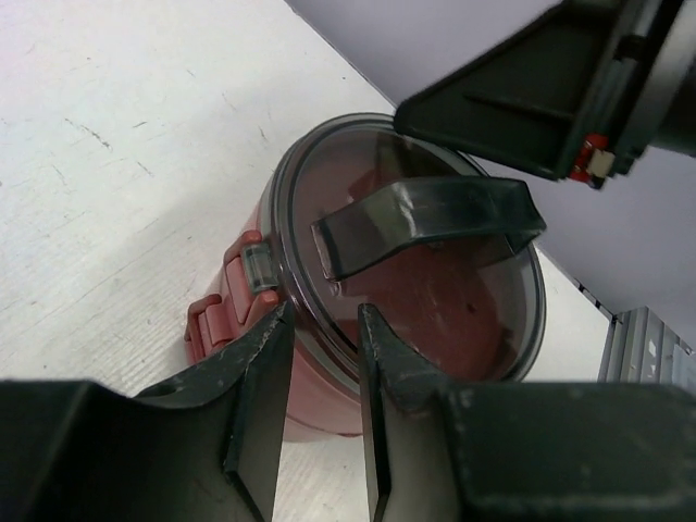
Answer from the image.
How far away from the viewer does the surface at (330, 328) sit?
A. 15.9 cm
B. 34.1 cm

A

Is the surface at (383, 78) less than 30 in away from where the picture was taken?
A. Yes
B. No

A

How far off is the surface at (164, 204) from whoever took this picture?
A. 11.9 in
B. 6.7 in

A

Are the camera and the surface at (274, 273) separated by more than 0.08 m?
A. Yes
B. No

A

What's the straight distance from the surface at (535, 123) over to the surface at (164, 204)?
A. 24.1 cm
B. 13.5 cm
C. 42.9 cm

A

